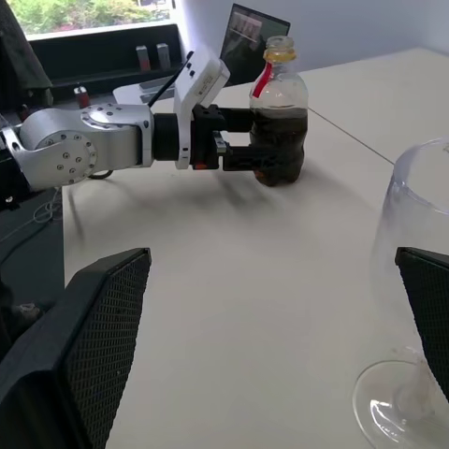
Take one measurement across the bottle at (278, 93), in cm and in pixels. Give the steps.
Actual size ≈ 15.9 cm
Edges: (278, 36), (278, 184)
Size in pixels = 184 - 36 = 148 px
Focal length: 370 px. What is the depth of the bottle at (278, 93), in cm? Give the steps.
Depth = focal length * actual size / size in pixels = 370 * 15.9 / 148 = 39.8 cm
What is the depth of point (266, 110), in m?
0.389
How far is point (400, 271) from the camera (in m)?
0.104
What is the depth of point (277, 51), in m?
0.372
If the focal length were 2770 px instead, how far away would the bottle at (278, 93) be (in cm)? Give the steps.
Depth = focal length * actual size / size in pixels = 2770 * 15.9 / 148 = 297.6 cm
